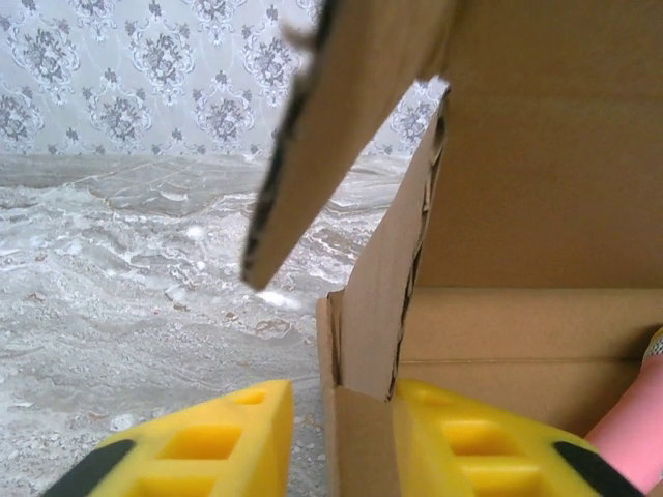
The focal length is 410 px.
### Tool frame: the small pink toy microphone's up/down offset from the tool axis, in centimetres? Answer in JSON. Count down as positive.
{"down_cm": 7.2}

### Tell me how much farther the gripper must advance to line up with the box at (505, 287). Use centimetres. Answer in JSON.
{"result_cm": 9.9}

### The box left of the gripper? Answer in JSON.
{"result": false}

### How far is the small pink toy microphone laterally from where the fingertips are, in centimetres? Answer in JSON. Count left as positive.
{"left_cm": -12.0}

